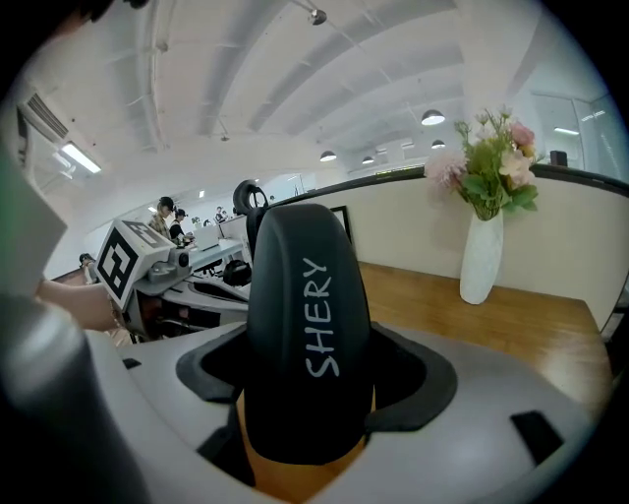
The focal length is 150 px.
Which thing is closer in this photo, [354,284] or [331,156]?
[354,284]

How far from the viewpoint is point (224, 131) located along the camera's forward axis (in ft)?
9.177

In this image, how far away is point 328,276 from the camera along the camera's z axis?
0.308 ft

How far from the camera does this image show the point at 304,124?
12.062 feet

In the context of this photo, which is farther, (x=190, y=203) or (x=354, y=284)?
(x=190, y=203)

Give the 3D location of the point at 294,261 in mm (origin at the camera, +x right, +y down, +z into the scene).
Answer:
(-13, 8, 95)

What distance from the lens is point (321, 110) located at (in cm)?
315.0

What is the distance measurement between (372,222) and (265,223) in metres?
0.414

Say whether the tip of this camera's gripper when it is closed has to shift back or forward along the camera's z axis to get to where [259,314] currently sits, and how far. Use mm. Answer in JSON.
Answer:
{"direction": "back", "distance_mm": 21}

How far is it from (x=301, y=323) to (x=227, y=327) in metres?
0.064

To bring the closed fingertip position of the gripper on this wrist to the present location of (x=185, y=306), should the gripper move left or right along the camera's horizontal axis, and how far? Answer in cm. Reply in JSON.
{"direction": "left", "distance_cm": 11.7}

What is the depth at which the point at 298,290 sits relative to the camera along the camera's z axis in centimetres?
8.6

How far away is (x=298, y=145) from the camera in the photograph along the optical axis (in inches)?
177.18

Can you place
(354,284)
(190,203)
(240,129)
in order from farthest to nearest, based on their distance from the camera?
(190,203), (240,129), (354,284)

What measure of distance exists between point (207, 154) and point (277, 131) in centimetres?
216.5

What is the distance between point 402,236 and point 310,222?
38.4 centimetres

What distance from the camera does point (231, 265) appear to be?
108.8 centimetres

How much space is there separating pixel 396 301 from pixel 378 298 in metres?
0.042

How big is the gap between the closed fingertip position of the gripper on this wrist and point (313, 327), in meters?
0.029

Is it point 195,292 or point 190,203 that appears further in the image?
point 190,203

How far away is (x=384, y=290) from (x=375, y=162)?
632.1 cm

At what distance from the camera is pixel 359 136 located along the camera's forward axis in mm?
4401

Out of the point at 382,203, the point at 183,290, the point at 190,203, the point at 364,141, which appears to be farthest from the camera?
the point at 364,141

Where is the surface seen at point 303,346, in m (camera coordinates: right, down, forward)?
(-0.006, 0.055, 0.074)

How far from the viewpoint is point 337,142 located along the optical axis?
4.767 m

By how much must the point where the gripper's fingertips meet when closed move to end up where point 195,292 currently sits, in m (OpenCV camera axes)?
(-0.121, -0.006, 0.024)

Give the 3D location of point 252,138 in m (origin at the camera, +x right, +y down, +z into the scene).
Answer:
(-1.855, -3.319, 3.653)
